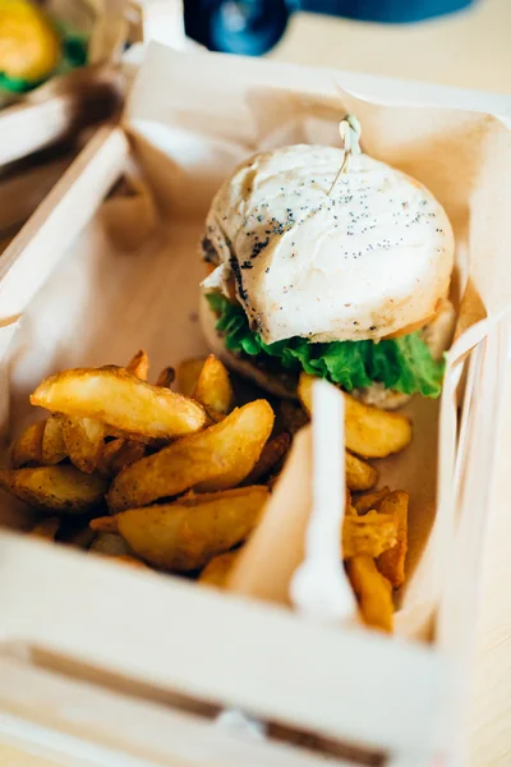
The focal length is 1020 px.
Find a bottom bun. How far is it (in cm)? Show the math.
Position in the image: (276, 379)
Edges: (205, 335), (394, 409)
Apparent span = √((394 − 205)² + (409 − 335)²) = 203 px
True span ≈ 8.8 cm
Depth = focal length × true span / apparent span = 1020 × 8.8 / 203 = 44.2 cm
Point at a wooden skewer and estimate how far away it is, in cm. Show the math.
Position in the image: (349, 145)
Edges: (328, 196), (354, 115)
Apparent span = √((354 − 328)² + (196 − 115)²) = 85 px
True span ≈ 3.4 cm
Depth = focal length × true span / apparent span = 1020 × 3.4 / 85 = 40.8 cm
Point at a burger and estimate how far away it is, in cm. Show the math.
Position in the image: (328, 275)
Edges: (221, 188), (443, 364)
Apparent span = √((443 − 221)² + (364 − 188)²) = 283 px
True span ≈ 11.7 cm
Depth = focal length × true span / apparent span = 1020 × 11.7 / 283 = 42.2 cm
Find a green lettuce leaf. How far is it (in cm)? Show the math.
Position in the image: (339, 357)
Edges: (216, 326), (441, 380)
Apparent span = √((441 − 216)² + (380 − 326)²) = 231 px
True span ≈ 9.7 cm
Depth = focal length × true span / apparent span = 1020 × 9.7 / 231 = 42.8 cm
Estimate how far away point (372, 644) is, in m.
0.291
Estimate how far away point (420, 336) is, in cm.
44.0
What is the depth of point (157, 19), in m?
0.528
